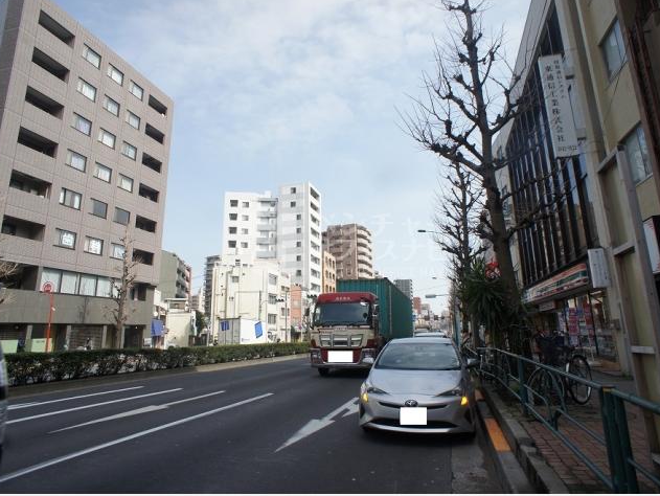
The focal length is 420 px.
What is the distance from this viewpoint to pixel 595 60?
13.2 m

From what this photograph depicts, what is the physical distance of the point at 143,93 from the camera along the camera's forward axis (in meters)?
39.9

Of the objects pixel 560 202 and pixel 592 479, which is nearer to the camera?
pixel 592 479

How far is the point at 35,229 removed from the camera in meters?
29.2

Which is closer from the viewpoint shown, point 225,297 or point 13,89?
point 13,89

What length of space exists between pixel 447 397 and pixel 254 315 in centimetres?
5543

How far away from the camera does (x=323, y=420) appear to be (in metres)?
7.32

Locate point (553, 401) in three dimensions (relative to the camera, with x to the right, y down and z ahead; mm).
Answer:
(2668, 1823, 4922)

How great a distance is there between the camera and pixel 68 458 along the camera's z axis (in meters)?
5.22

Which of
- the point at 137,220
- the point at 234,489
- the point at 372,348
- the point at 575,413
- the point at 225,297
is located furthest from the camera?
the point at 225,297

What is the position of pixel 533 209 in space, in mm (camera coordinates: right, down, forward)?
(4690, -878, 9472)

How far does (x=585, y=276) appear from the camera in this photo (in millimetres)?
14931

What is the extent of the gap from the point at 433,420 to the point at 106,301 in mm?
33431

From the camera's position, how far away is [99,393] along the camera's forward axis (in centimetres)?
1219

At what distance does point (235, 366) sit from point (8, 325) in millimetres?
15560

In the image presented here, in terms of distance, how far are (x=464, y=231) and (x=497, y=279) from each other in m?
10.7

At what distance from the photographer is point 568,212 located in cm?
1817

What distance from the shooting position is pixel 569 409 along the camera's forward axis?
669 cm

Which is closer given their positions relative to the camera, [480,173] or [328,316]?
[480,173]

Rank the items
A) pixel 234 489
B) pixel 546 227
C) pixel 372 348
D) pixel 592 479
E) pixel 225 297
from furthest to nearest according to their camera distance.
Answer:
pixel 225 297
pixel 546 227
pixel 372 348
pixel 234 489
pixel 592 479

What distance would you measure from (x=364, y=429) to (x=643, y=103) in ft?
34.7

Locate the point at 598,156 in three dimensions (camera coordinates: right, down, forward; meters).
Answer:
(8.84, -3.01, 13.47)

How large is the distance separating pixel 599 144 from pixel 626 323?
12958 mm
